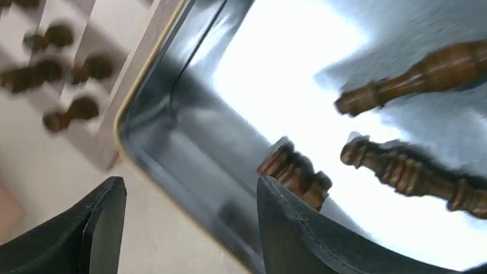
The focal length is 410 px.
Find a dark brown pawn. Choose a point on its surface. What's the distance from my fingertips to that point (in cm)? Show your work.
Where the fingertips would meet: pixel (190, 186), depth ~ 15.0 cm
Dark brown pawn: pixel (82, 111), depth ~ 24.0 cm
Forward = object depth - fingertip depth = 24.0 - 15.0 = 9.0 cm
Right of the fingertips ~ -6.4 cm
Down from the fingertips ~ -3.4 cm
Straight-line distance = sqrt(forward**2 + right**2 + down**2) = sqrt(9.0**2 + (-6.4)**2 + (-3.4)**2) = 11.6 cm
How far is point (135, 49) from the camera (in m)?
0.22
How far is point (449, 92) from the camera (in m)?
0.17
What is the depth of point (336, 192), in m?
0.21
